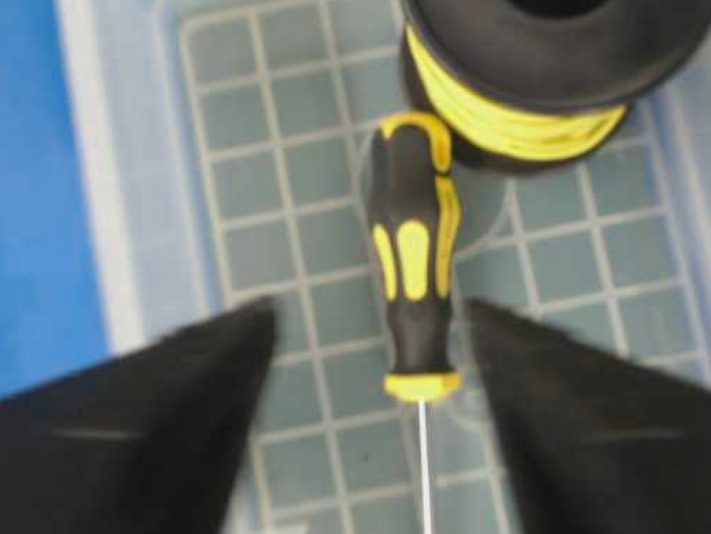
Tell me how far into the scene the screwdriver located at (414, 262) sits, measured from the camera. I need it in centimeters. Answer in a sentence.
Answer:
The camera is separated from the screwdriver located at (414, 262) by 28.0 centimeters.
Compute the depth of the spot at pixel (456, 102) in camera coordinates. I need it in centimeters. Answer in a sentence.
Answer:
The distance from the camera to the spot at pixel (456, 102) is 25.9 centimeters.
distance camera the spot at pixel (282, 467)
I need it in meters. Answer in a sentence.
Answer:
In camera coordinates, the spot at pixel (282, 467) has a depth of 0.317 meters.
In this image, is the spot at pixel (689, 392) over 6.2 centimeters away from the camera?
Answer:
yes
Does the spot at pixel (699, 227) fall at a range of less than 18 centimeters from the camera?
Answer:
no
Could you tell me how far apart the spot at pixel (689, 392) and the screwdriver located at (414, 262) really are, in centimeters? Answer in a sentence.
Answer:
Measured in 3D, the distance from the spot at pixel (689, 392) to the screwdriver located at (414, 262) is 18.1 centimeters.
